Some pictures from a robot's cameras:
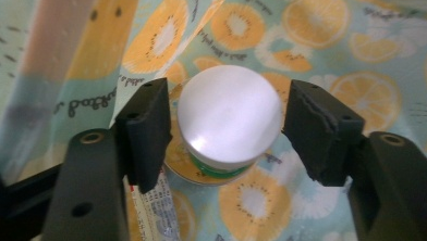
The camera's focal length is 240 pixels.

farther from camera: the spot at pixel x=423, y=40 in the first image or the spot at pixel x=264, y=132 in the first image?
spot at pixel x=423, y=40 in the first image

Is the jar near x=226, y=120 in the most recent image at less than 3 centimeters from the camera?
no

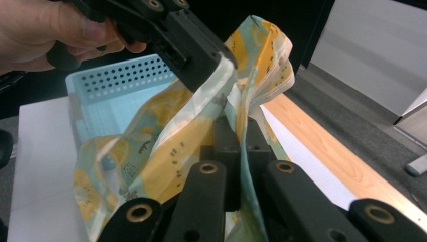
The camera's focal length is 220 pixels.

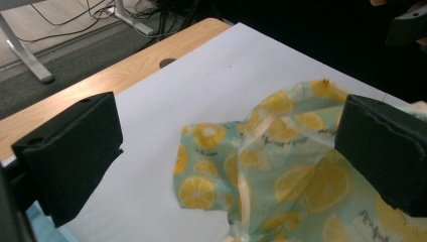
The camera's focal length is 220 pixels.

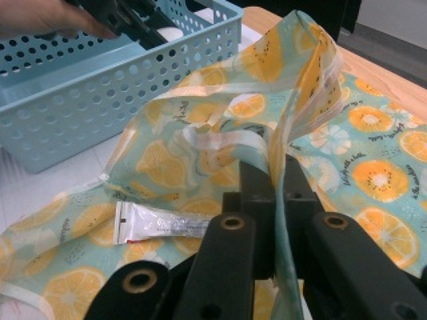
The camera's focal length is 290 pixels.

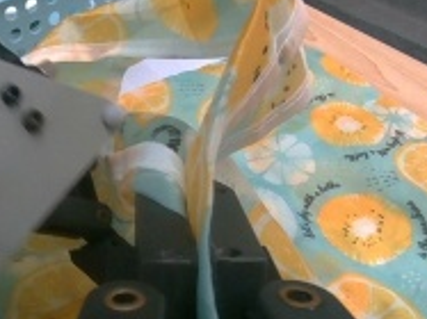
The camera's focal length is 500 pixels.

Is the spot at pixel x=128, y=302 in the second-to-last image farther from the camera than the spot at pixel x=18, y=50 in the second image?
no

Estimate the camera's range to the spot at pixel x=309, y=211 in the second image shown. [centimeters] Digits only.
5.2

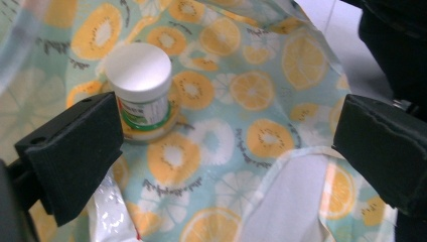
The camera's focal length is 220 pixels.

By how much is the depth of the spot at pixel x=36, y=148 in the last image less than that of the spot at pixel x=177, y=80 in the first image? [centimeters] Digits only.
12.8

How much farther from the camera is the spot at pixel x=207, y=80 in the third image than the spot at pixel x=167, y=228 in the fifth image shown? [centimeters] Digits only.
35.1

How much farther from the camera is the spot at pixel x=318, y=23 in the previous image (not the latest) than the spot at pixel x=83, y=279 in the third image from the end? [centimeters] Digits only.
24.4

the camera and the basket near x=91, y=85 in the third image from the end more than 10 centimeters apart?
yes

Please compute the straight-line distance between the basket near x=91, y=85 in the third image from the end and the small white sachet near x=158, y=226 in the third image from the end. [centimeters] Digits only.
14.7

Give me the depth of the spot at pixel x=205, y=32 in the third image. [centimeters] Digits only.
60.1

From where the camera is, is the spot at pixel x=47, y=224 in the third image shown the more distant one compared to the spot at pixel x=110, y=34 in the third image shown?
no

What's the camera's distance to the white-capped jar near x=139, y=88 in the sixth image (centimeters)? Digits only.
13.0

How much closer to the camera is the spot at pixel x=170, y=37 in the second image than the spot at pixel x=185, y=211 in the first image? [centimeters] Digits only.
4.5

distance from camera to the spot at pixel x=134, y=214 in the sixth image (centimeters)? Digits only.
16.4

